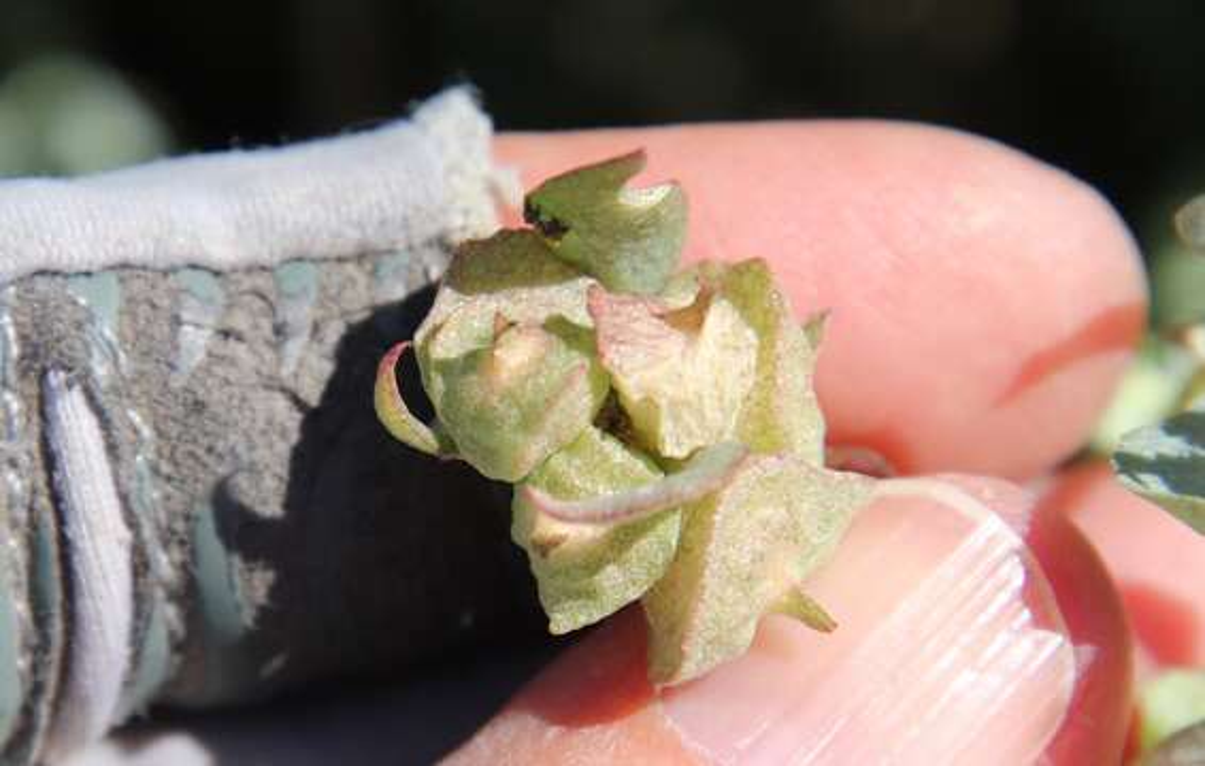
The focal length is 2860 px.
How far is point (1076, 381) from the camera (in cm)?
16.8
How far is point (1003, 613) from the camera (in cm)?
14.1
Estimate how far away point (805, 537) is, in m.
0.13
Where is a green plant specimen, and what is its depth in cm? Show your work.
Location: (635, 418)
Edges: (507, 230), (814, 626)
Size in the image = √((814 - 507)² + (626 - 230)²) = 501 px
Physical size ≈ 2.3 cm
Depth = focal length · physical size / size in the image = 2860 · 2.3 / 501 = 13.1 cm
